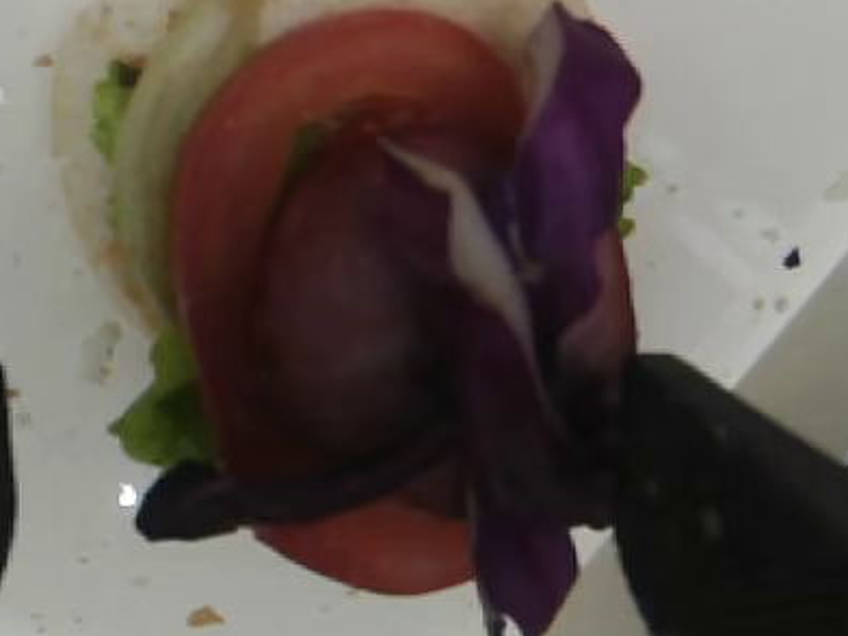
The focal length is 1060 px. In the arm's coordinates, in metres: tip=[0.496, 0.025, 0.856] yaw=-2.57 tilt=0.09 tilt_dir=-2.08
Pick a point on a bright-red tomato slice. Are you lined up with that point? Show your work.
Bright-red tomato slice: at (308, 154)
Where the gripper would land: (304, 351)
Offset right in the image ≈ 0.002 m
Offset up in the image ≈ 0.023 m
Image right, in the arm's axes = (cos(yaw), sin(yaw)) = (cos(-2.57), sin(-2.57)) = (-0.841, -0.541)
Image up, in the arm's axes = (-sin(yaw), cos(yaw)) = (0.541, -0.841)
Move = offset right × image right + offset up × image up = 0.002 × (-0.841, -0.541) + 0.023 × (0.541, -0.841) = (0.011, -0.020) m
Target = tip + move = (0.496, 0.025) + (0.011, -0.020) = (0.507, 0.005) m
Distance to move = √(0.011² + (-0.020)²) = 0.023 m
Lined up (within 0.02 m)? 0.023 ≥ 0.02, so no
